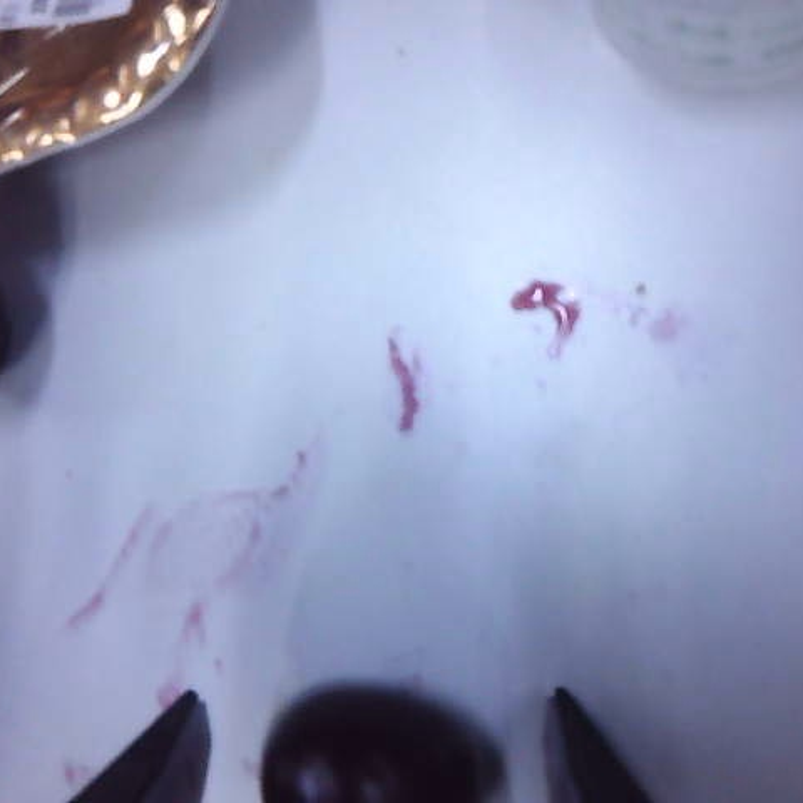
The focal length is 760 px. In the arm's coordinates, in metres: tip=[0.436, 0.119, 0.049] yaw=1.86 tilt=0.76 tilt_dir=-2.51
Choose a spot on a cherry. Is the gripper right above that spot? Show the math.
Cherry: pixel (382, 750)
Spot straight below the gripper: (388, 689)
Gap right in the image ≈ 0.001 m
Gap up in the image ≈ -0.007 m
Image right, in the arm's axes = (cos(yaw), sin(yaw)) = (cos(1.86), sin(1.86)) = (-0.285, 0.958)
Image up, in the arm's axes = (-sin(yaw), cos(yaw)) = (-0.958, -0.285)
Move = gap right · image right + gap up · image up = 0.001 · (-0.285, 0.958) + (-0.007) · (-0.958, -0.285) = (0.006, 0.003) m
Target = tip + move = (0.436, 0.119) + (0.006, 0.003) = (0.442, 0.122) m
Distance to move = √(0.006² + 0.003²) = 0.007 m
Lined up (within 0.02 m)? 0.007 < 0.02, so yes
